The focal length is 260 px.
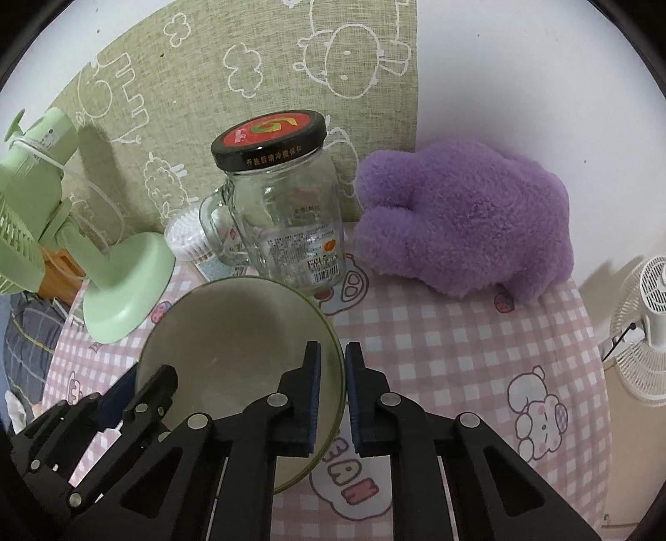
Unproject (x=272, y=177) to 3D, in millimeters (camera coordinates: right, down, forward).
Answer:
(-33, -60, 132)

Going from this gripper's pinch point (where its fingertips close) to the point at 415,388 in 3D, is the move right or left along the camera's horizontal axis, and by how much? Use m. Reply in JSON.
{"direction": "right", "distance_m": 0.060}

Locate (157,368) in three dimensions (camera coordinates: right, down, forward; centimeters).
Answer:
(-10.8, 5.2, 12.8)

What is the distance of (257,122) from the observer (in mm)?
140

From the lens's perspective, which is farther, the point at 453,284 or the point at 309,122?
the point at 453,284

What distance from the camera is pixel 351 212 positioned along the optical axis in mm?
281

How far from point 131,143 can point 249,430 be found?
0.32m

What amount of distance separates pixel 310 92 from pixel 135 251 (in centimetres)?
28.4

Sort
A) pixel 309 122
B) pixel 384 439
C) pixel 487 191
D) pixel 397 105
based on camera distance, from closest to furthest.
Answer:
pixel 384 439, pixel 309 122, pixel 487 191, pixel 397 105

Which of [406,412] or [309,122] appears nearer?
[406,412]

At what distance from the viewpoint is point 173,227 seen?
7.78 inches

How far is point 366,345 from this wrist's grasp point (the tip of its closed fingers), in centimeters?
7.1

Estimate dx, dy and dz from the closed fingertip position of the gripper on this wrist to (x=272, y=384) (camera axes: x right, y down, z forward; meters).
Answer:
(-0.039, 0.028, 0.026)

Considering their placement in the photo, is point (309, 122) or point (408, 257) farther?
point (408, 257)

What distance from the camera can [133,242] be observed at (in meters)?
0.28

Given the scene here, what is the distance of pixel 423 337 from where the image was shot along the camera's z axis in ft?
0.63

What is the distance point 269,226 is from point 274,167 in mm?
45

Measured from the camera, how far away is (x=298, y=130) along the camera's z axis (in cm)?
12.0

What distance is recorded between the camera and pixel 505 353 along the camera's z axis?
0.566 feet

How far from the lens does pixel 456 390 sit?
0.16 meters

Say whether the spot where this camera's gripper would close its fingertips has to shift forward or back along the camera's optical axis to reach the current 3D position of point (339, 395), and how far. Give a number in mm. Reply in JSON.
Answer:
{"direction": "back", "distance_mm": 21}

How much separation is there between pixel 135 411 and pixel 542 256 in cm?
29.5

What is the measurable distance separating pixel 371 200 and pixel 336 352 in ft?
0.45

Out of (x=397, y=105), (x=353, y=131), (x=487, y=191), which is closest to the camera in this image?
(x=487, y=191)

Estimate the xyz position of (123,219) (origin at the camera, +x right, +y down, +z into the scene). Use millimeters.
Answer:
(-318, -101, 289)

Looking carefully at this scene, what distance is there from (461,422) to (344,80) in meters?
0.24

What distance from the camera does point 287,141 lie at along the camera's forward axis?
115 mm
